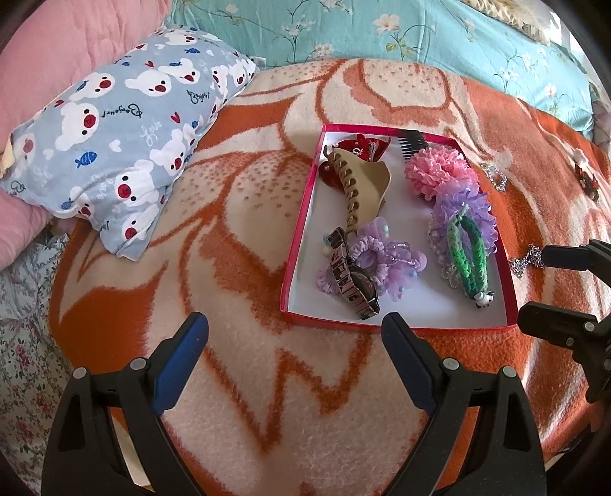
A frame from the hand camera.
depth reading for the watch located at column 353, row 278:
178 mm
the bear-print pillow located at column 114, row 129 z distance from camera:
210 mm
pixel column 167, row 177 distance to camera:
303 mm
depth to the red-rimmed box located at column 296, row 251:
206 mm
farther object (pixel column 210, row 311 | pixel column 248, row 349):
pixel column 210, row 311
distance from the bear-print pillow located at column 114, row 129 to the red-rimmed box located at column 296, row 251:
284 mm
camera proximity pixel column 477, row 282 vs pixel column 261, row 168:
pixel column 477, row 282
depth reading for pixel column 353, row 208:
219 mm
